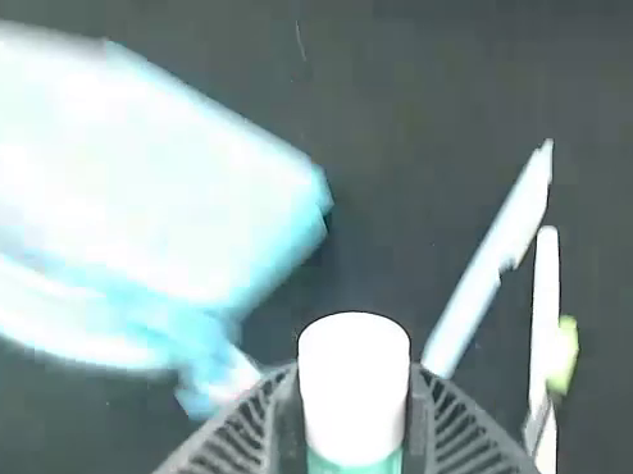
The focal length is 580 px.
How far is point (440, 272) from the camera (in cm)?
31.2
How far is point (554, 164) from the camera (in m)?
0.336
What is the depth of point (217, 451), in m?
0.101
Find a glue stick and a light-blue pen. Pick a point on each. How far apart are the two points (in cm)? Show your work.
Glue stick: pixel (355, 355), depth ≈ 11.5 cm
Light-blue pen: pixel (514, 227), depth ≈ 32.3 cm
Gap across the image ≈ 9.3 cm
Depth gap = 32.3 - 11.5 = 20.8 cm
Total distance = √(gap across the image² + depth gap²) = √(9.3² + 20.8²) = 22.8 cm
